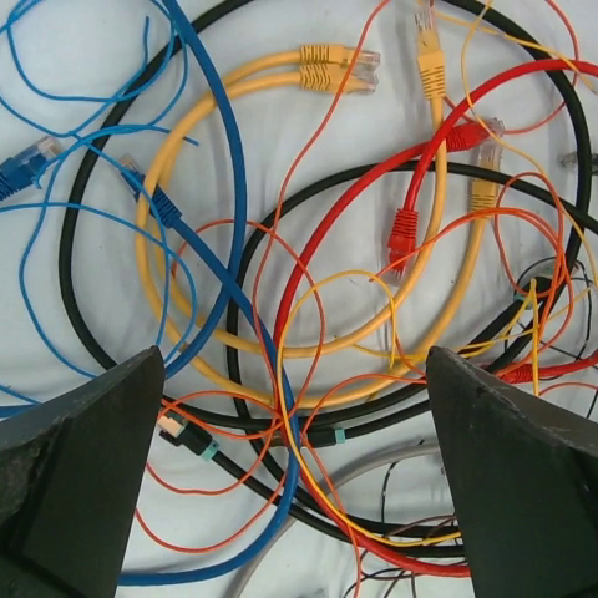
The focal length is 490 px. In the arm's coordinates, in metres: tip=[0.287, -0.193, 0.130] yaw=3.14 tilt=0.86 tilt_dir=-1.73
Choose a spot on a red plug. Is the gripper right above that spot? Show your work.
Red plug: pixel (401, 243)
Where the gripper would land: (264, 333)
Error right in the image ≈ 0.076 m
Error up in the image ≈ 0.044 m
Image right, in the arm's axes = (cos(yaw), sin(yaw)) = (cos(3.14), sin(3.14)) = (-1.000, 0.002)
Image up, in the arm's axes = (-sin(yaw), cos(yaw)) = (-0.002, -1.000)
Move = error right × image right + error up × image up = 0.076 × (-1.000, 0.002) + 0.044 × (-0.002, -1.000) = (-0.076, -0.044) m
Goal = tip + move = (0.287, -0.193) + (-0.076, -0.044) = (0.211, -0.237) m
Distance to move = √((-0.076)² + (-0.044)²) = 0.088 m
Lined up (within 0.02 m)? 0.088 ≥ 0.02, so no
